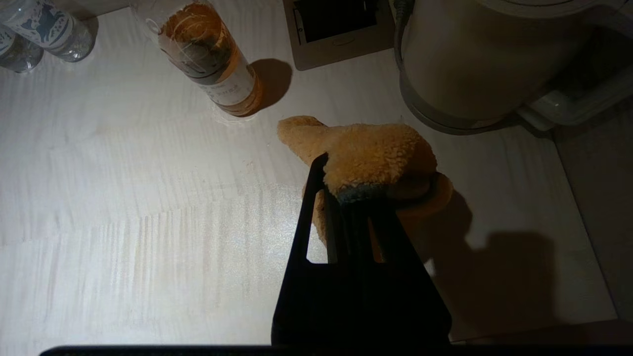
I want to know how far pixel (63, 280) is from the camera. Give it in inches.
About 16.5 inches.

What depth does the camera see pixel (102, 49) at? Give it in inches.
Its depth is about 19.2 inches.

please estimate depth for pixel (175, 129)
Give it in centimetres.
43.6 centimetres.

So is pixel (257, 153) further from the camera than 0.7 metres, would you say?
no

